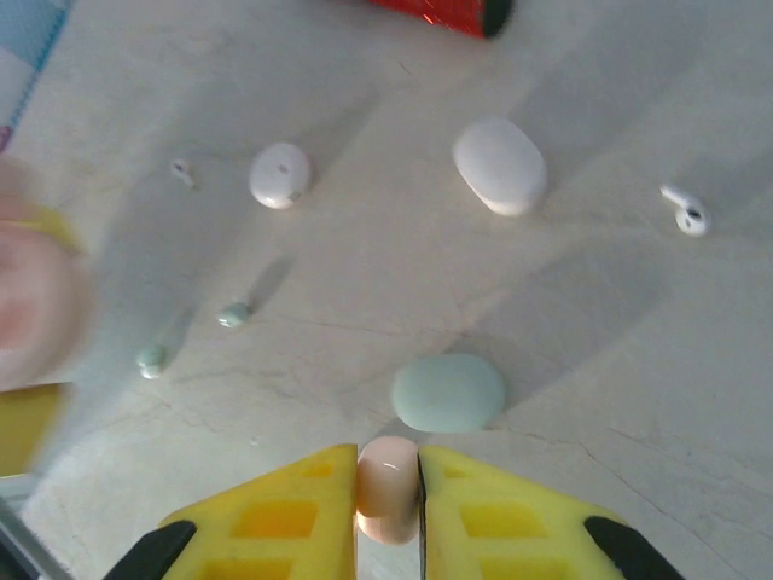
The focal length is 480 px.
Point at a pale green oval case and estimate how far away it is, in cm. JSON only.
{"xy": [448, 392], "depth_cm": 24.6}
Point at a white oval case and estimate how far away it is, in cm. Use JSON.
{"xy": [498, 167], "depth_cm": 26.5}
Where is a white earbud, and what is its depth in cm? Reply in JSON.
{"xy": [686, 216], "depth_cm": 22.9}
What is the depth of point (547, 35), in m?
0.300
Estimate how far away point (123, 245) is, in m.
0.434
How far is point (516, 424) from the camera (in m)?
0.253
